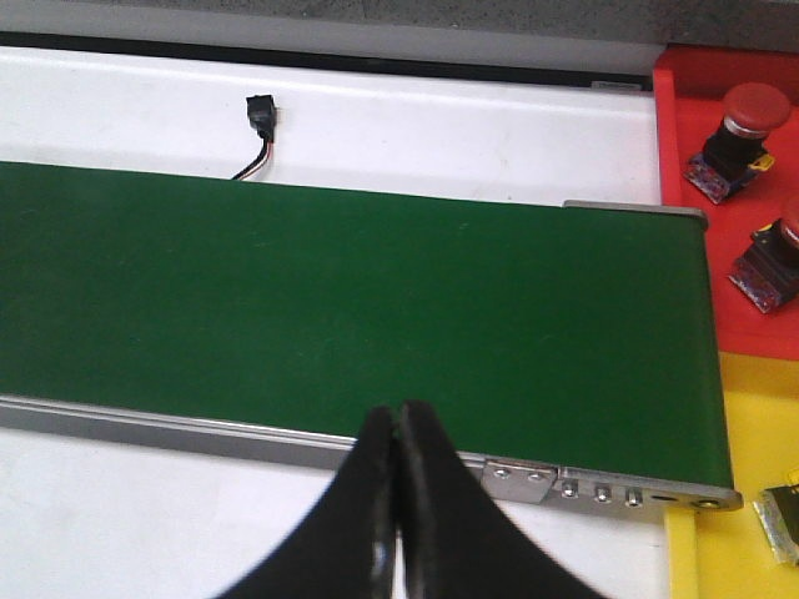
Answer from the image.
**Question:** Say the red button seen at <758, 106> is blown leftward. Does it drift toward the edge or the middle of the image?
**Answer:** the middle

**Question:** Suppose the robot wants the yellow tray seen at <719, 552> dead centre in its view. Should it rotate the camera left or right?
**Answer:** right

